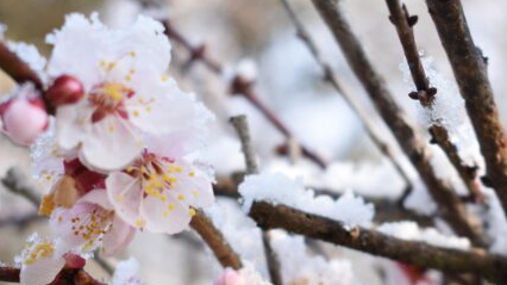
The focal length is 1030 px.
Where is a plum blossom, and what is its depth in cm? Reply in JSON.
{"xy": [120, 92], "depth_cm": 17.3}
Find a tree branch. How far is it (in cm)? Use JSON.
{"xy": [381, 243], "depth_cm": 21.8}
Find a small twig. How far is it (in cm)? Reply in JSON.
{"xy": [271, 262], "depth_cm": 23.3}
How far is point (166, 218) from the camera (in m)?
0.185
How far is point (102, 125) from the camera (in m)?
0.170
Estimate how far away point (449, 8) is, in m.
0.185
